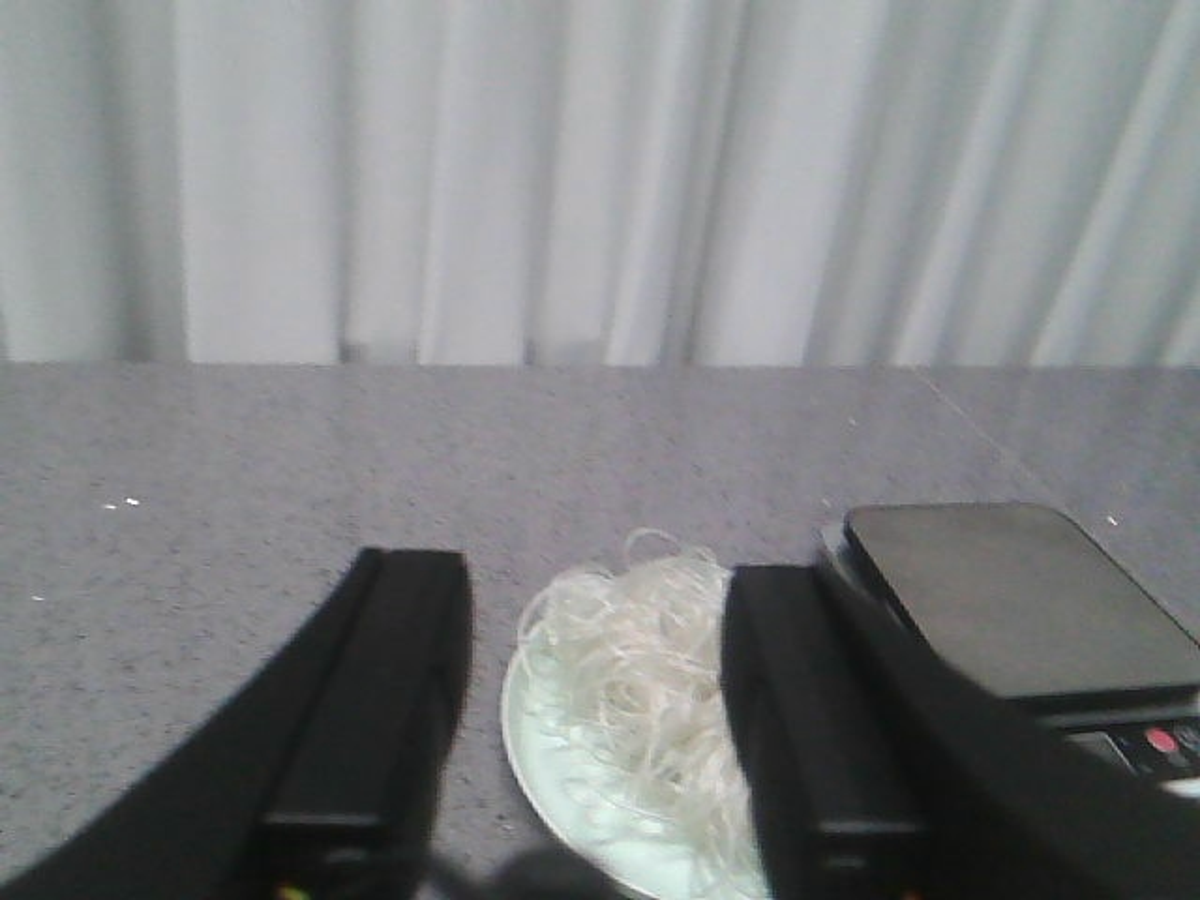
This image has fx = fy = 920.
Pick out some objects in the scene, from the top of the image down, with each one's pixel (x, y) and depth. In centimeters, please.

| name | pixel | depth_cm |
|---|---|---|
| black digital kitchen scale | [1017, 599] | 45.7 |
| white shredded paper | [623, 668] | 36.9 |
| pale green plate | [542, 764] | 36.9 |

